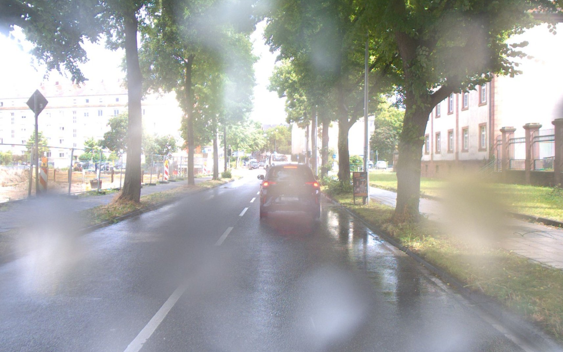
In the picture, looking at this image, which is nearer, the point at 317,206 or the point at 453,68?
the point at 453,68

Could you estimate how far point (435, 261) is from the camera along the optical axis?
825cm

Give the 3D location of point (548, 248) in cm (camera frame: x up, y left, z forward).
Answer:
(-125, -482, 954)

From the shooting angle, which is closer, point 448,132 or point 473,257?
point 473,257

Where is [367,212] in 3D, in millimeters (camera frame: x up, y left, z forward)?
(-1124, -2800, 17311)

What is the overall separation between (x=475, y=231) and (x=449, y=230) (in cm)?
97

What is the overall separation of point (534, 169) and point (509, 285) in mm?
28868

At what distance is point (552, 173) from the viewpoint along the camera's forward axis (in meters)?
29.6

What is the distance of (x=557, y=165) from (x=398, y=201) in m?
21.0

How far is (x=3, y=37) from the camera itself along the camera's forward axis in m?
8.65

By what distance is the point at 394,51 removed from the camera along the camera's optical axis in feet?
42.7

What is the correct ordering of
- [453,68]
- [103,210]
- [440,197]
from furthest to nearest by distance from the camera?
[440,197], [103,210], [453,68]

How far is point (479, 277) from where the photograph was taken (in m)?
6.93

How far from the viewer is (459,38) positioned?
12.0 m

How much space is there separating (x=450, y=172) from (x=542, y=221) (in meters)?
35.5

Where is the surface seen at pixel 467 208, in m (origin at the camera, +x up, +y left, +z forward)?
(-1.07, -6.45, 18.32)

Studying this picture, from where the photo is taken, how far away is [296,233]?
41.0 ft

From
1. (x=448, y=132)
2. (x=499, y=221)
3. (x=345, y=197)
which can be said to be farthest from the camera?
(x=448, y=132)

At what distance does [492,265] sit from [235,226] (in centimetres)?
786

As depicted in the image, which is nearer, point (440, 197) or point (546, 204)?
point (546, 204)

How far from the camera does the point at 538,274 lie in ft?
23.6

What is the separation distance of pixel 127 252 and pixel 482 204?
14.0m

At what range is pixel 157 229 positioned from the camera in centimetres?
1352
